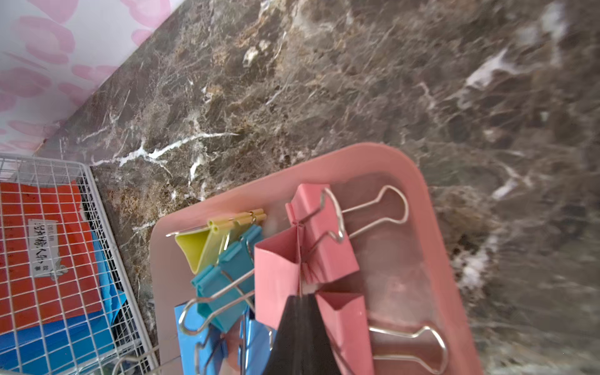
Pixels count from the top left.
<question>How far does the camera sit from point [73, 340]? Use centimetres.</question>
<answer>24.0cm</answer>
<question>I'd like the distance from the camera to point [175, 49]. Use centimetres.</question>
<answer>22.4cm</answer>
<question>Depth to point [385, 239], please. Use centimetres.</question>
<answer>12.3cm</answer>
<question>how far away is point [451, 242] from the camera in this shot
Use centimetres.</question>
<answer>10.9cm</answer>
<question>Depth reading at point [382, 91]? Use centimetres.</question>
<answer>12.7cm</answer>
<question>Check whether point [469, 193] lies at a greater depth than point [318, 147]. (Y/N)</question>
<answer>N</answer>
<question>Distance, point [382, 91] to point [451, 242]? Use centimetres.</question>
<answer>8.8cm</answer>
